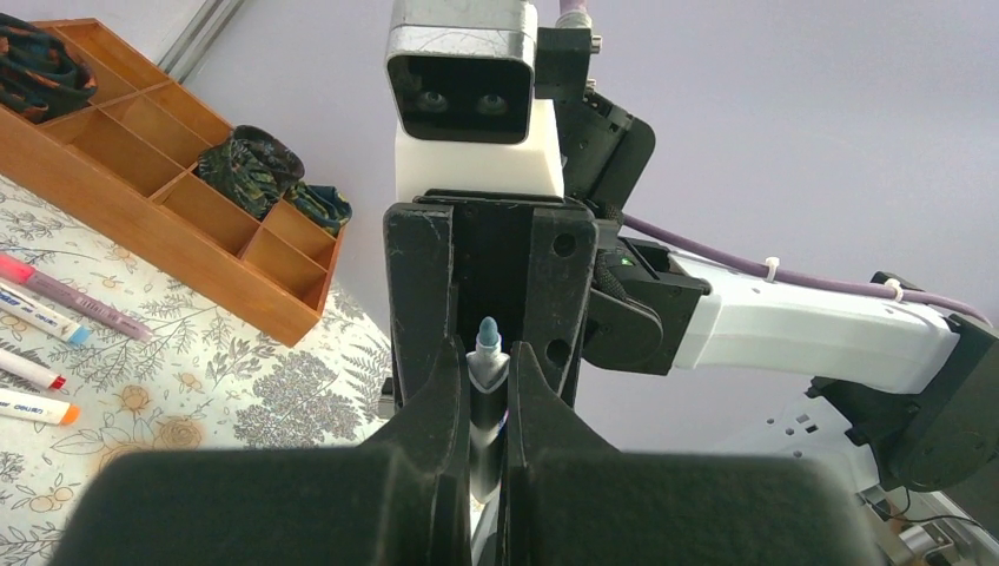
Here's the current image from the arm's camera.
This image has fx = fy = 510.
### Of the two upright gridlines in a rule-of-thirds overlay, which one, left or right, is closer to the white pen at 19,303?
left

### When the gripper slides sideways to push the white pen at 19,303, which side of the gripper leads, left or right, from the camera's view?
left

